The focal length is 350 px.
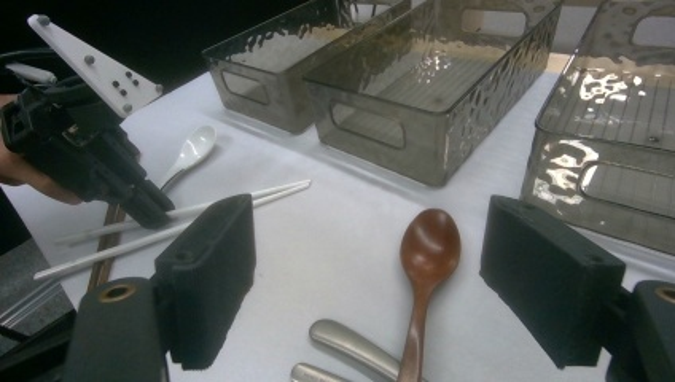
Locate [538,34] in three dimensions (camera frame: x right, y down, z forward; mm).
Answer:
(201, -156, 342)

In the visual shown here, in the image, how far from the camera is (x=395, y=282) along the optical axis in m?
0.24

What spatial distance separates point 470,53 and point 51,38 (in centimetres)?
44.4

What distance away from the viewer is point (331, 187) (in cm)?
32.9

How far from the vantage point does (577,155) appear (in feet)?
0.70

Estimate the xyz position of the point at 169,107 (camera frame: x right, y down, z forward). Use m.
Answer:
(-0.249, -0.124, 0.512)

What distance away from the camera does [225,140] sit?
1.382 ft

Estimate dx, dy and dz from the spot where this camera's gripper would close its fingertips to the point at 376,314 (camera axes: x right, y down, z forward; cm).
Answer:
(1.8, 7.6, 11.9)

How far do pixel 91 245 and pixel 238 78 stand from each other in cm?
23.3

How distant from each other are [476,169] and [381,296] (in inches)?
5.98

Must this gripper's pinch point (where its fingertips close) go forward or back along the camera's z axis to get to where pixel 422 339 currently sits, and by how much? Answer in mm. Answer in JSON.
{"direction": "forward", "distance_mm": 84}

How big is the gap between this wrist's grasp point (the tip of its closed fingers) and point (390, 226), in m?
0.17

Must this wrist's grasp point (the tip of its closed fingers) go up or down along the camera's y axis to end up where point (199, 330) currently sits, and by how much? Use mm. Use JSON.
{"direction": "down", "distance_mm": 20}

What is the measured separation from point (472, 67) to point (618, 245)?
0.951 feet

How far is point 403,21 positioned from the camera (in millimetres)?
419

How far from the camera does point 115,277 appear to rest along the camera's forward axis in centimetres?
29.2

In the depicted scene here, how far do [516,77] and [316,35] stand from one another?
33.9 centimetres

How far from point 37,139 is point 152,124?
0.826 ft

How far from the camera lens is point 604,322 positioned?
6.7cm

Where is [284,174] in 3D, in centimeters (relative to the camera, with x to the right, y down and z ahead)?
(-5.4, -1.7, 35.5)

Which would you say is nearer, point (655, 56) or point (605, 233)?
point (605, 233)

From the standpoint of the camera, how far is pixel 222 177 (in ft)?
1.21

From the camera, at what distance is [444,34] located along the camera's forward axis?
0.47 metres

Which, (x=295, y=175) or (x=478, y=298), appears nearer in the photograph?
(x=478, y=298)

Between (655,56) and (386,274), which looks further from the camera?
(655,56)

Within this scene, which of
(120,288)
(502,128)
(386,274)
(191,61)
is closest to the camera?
(120,288)

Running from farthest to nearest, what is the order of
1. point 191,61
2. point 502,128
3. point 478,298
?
point 191,61
point 502,128
point 478,298
